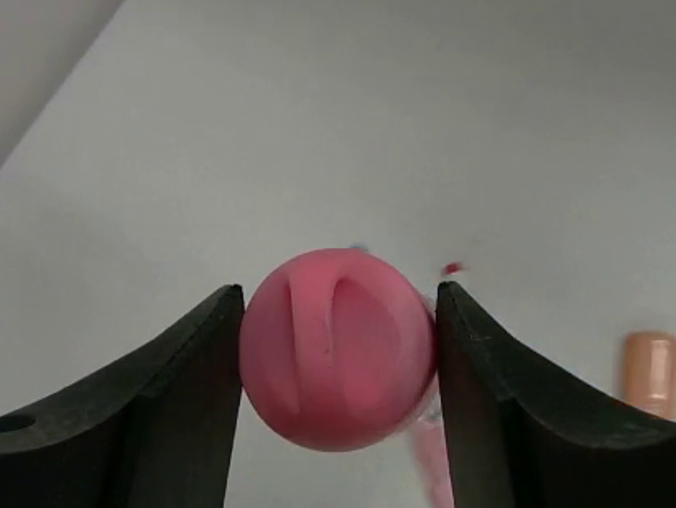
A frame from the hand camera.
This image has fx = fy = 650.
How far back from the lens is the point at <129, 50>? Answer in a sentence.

The estimated depth of the point at <129, 50> from the camera is 0.543 meters.

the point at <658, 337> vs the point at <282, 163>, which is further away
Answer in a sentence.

Between the point at <658, 337> and the point at <282, 163>, the more distant from the lens is the point at <282, 163>.

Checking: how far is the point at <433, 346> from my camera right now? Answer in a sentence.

The camera depth at the point at <433, 346> is 0.132 meters.

